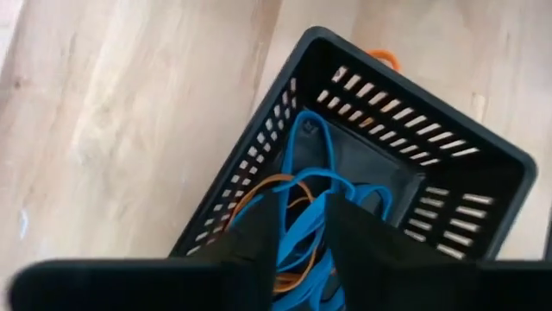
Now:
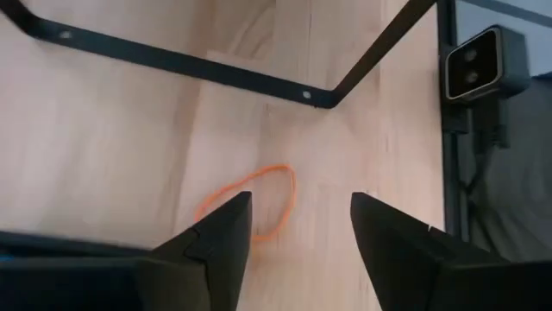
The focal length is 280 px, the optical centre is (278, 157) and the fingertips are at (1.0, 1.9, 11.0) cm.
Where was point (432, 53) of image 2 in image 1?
out of view
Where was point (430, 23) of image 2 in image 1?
out of view
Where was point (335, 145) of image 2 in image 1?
[443, 37]
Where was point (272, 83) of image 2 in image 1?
out of view
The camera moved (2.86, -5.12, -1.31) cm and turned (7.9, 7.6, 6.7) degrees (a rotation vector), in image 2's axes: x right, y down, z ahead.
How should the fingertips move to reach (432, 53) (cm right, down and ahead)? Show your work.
Match in image 1: out of view, so can't triangulate
Estimated depth ≈ 24.0 cm
Right of the camera ≈ 13.4 cm
Down from the camera ≈ -9.1 cm
From the fingertips = (right, down, depth) − fingertips = (13.4, -9.1, 24.0) − (1.0, 1.9, 11.0) = (12.4, -11.0, 13.0) cm
Between the fingers? no
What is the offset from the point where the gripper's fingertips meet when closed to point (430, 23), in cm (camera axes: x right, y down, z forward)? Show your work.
Match in image 1: out of view, so can't triangulate
Estimated depth ≈ 24.7 cm
Right of the camera ≈ 13.6 cm
Down from the camera ≈ -12.0 cm
From the fingertips = (right, down, depth) − fingertips = (13.6, -12.0, 24.7) − (1.0, 1.9, 11.0) = (12.6, -13.9, 13.7) cm
Between the fingers? no
